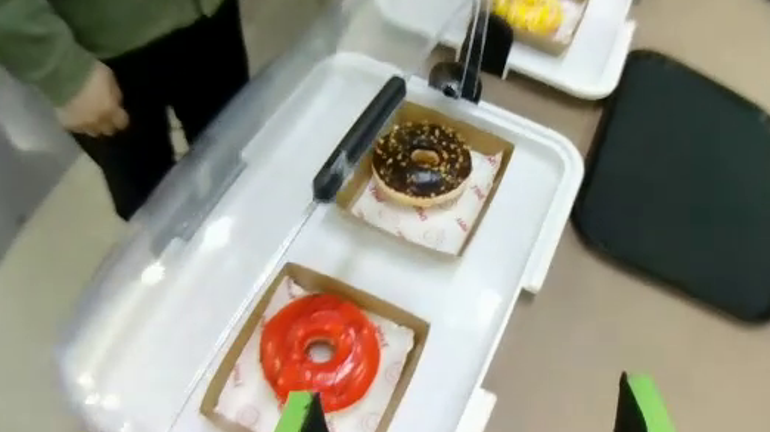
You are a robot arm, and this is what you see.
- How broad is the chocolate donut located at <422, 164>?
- 9.1 centimetres
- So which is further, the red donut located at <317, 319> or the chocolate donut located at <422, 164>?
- The chocolate donut
